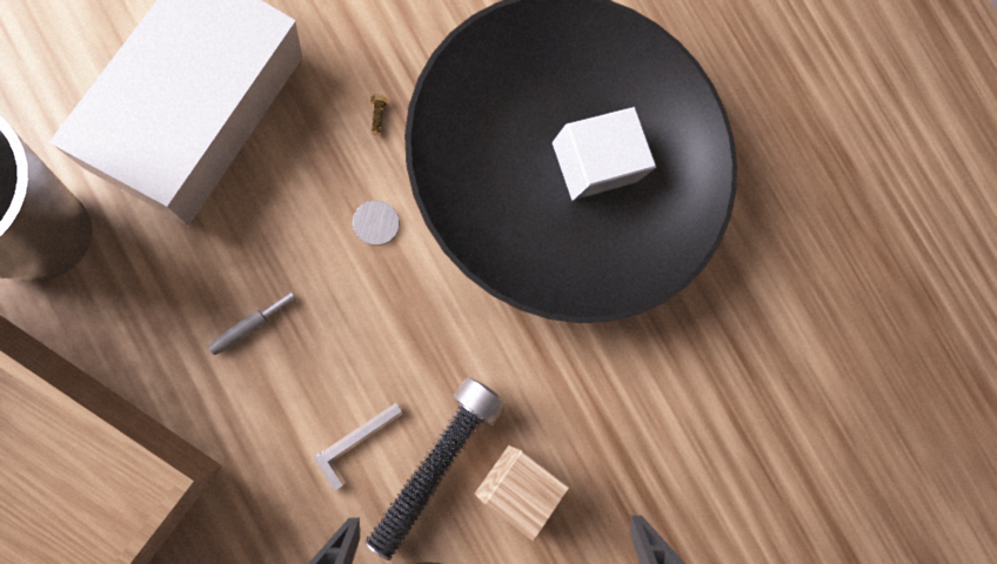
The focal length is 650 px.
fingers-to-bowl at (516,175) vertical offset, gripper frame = Up by 0.081 meters.
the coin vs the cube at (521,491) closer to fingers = The cube.
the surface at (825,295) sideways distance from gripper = Right by 0.197 meters.
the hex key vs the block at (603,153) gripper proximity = The hex key.
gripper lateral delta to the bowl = Right by 0.012 meters.
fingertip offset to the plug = Left by 0.119 meters, up by 0.013 meters, forward by 0.147 meters.
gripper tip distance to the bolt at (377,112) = 0.240 meters.
